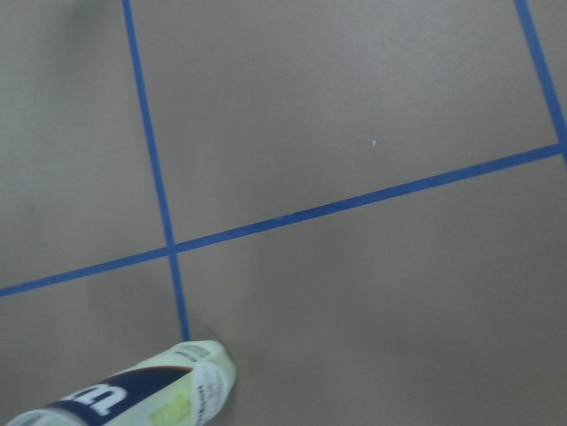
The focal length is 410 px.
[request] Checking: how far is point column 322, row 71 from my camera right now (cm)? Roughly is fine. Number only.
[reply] 42
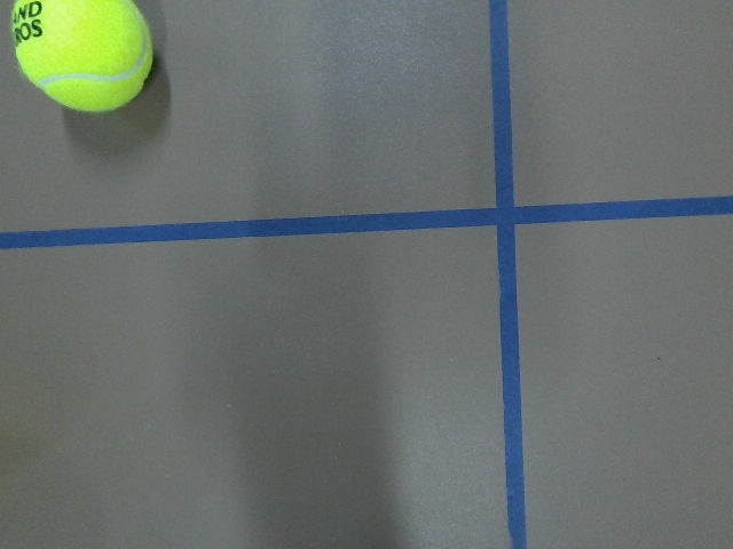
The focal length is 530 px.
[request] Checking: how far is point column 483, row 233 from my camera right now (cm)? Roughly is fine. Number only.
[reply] 31
